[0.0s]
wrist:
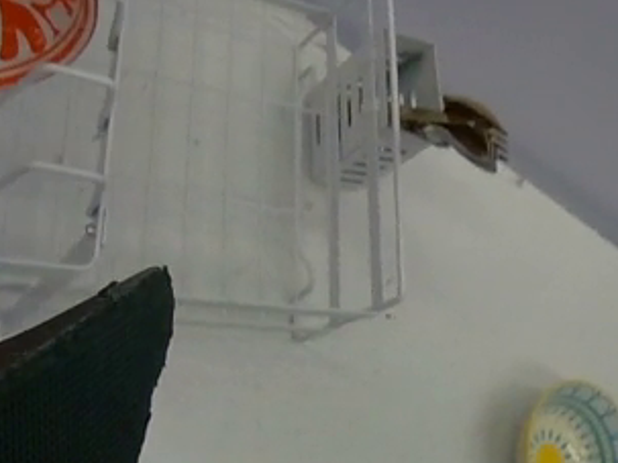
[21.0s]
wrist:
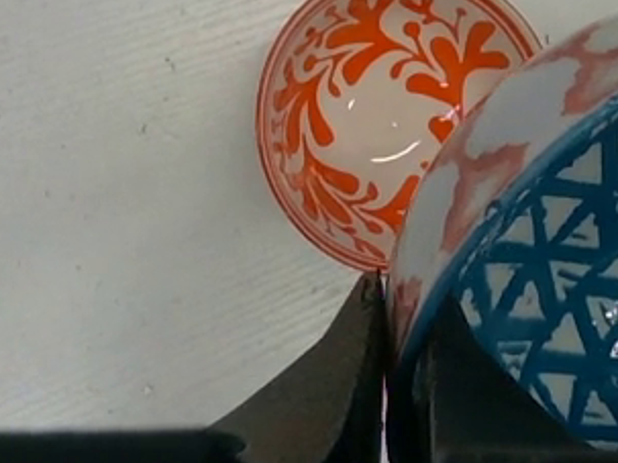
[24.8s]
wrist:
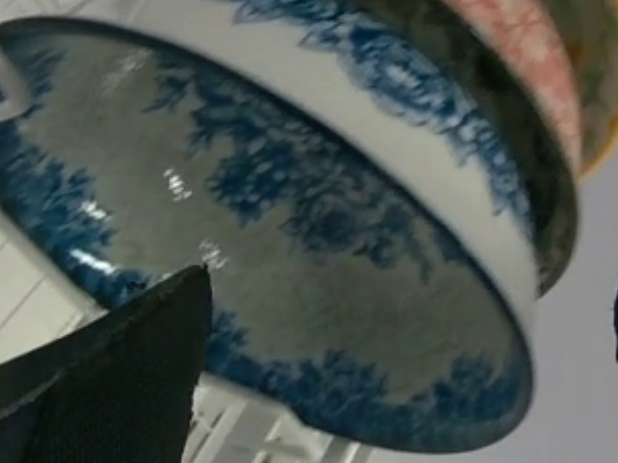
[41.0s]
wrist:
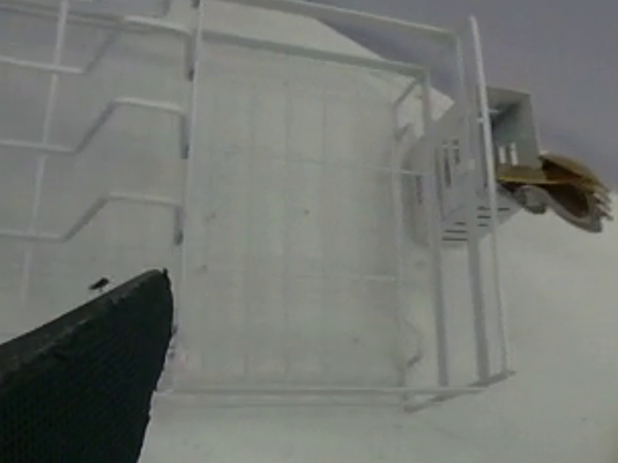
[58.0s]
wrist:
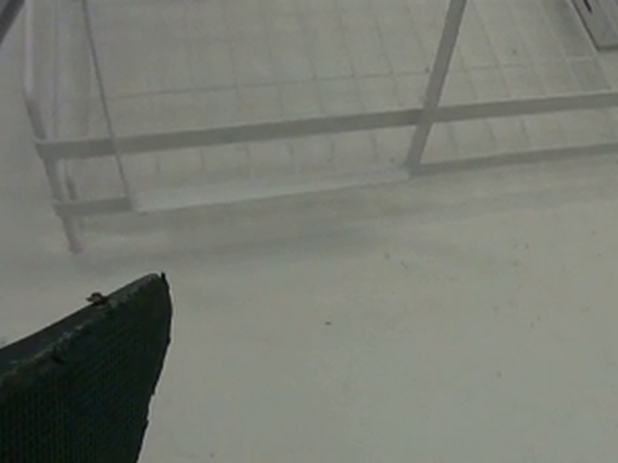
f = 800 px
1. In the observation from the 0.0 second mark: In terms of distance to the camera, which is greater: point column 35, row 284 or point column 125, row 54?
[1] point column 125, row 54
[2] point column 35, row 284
[1]
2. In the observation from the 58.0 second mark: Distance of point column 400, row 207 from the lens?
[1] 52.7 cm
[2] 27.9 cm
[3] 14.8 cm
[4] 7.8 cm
[1]
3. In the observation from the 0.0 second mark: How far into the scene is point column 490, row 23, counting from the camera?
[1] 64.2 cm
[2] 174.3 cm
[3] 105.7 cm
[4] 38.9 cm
[1]
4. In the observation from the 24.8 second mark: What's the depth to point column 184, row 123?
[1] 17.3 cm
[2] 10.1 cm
[1]
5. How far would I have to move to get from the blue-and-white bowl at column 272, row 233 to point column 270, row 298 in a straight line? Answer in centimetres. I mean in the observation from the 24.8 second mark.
1.7 cm
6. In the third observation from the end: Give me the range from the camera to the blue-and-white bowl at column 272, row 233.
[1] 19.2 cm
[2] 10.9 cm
[1]
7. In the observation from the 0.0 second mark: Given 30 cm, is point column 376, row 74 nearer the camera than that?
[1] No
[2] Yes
[1]
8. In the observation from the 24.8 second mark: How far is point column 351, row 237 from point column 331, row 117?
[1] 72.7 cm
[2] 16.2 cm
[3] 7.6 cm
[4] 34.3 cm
[3]
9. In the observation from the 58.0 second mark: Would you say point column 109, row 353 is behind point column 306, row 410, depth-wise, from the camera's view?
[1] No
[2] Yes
[1]
